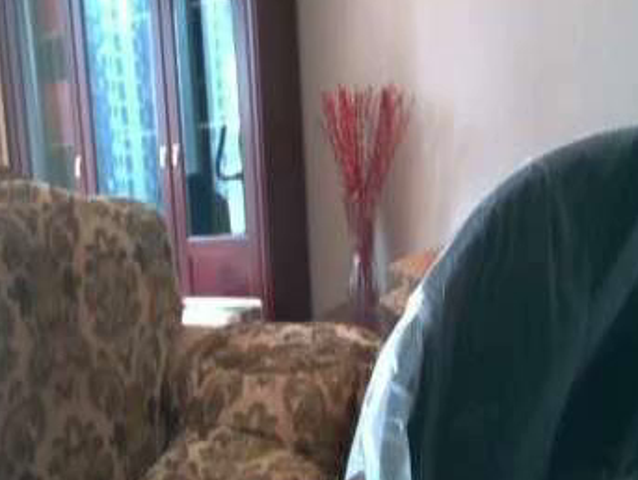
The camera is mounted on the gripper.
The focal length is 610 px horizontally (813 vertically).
[request] What's the distance to point x=186, y=283 from the camera position?
[reply] Approx. 2.75 meters
[request] Point x=324, y=386 or point x=279, y=214: which one is nearer the camera?
[reply] Point x=324, y=386
[request] What is the distance between the camera and point x=573, y=408?
[reply] Approx. 0.23 meters
[request] Could you check if point x=465, y=317 is closer to the camera than 0.1 meters?
[reply] No
[request] I'd like the distance from the camera to point x=365, y=30.
[reply] Approx. 2.78 meters
[request] Measure how far point x=573, y=408 and point x=279, y=214 are from each other.
[reply] Approx. 2.52 meters
[request] need distance point x=157, y=60 to point x=324, y=386
[reply] Approx. 1.82 meters
